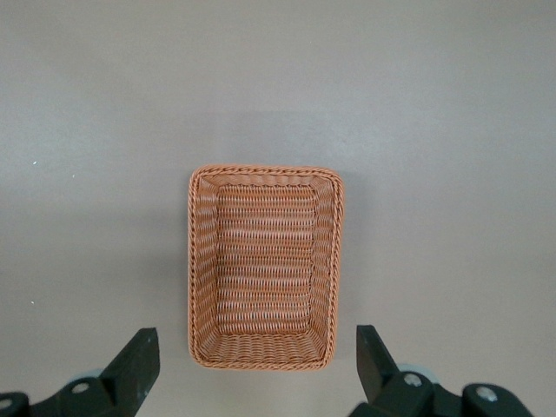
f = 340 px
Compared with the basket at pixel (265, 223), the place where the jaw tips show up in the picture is lower.
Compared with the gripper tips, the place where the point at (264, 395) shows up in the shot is lower.
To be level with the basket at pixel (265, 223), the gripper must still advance 42.5 cm.
